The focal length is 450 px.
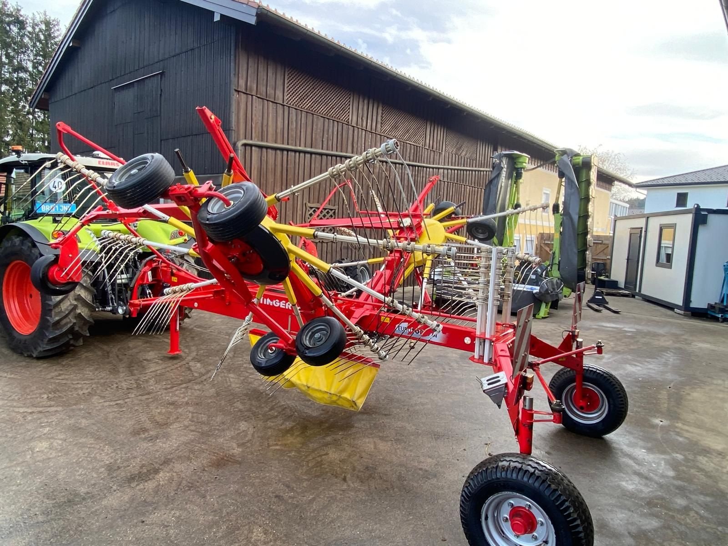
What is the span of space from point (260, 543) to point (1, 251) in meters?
4.52

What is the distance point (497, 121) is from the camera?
13.0 metres

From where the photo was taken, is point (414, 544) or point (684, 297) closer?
point (414, 544)

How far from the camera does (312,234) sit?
252cm

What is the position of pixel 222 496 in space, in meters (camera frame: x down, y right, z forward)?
(1.27, -0.80, 2.57)

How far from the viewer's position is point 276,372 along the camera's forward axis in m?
2.94

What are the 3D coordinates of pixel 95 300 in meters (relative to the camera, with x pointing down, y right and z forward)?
(0.30, -2.83, 4.77)

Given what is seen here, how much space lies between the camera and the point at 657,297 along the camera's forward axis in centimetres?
1112

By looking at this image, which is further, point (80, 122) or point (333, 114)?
point (80, 122)

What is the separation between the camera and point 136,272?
4840mm

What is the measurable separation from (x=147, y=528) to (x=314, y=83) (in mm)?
8168

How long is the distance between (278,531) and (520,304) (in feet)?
21.3

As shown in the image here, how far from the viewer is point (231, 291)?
2830 mm

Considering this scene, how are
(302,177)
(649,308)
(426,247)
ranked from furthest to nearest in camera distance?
(649,308) → (302,177) → (426,247)

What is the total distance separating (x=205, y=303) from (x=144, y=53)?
27.6ft

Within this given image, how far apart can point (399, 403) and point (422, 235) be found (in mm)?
1499

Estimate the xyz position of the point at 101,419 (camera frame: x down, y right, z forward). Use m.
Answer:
(1.10, -1.97, 3.40)

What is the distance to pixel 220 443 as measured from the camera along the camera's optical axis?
315cm

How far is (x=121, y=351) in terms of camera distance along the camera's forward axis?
197 inches

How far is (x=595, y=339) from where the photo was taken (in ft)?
22.5

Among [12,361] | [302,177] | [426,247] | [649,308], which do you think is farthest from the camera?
[649,308]

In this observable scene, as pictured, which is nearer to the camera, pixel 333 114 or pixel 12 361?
pixel 12 361

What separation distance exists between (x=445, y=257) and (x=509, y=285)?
43cm
